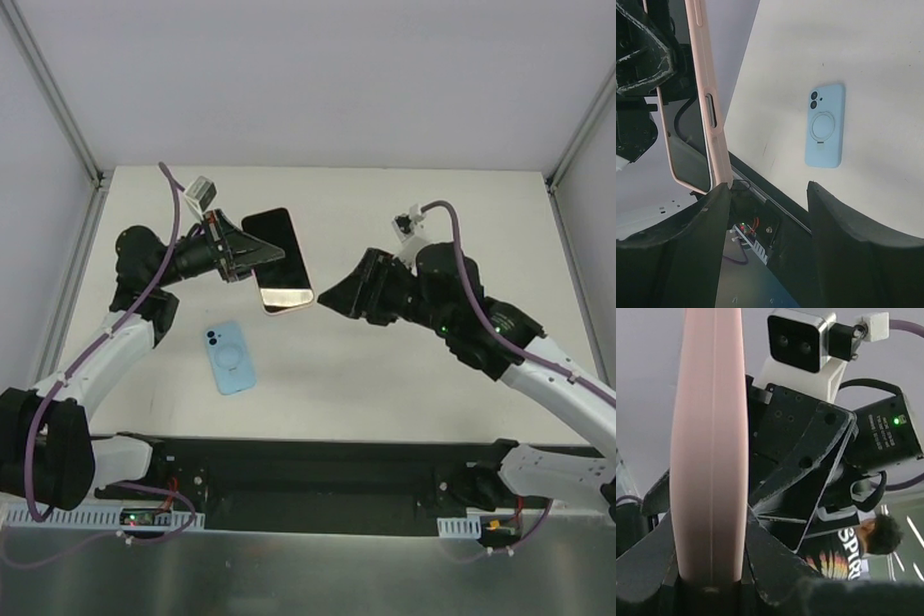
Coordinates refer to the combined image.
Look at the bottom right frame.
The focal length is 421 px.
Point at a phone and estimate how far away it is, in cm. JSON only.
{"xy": [708, 403], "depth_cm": 6.8}
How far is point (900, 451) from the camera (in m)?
0.325
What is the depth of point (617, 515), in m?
0.593
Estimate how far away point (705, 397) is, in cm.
6.9
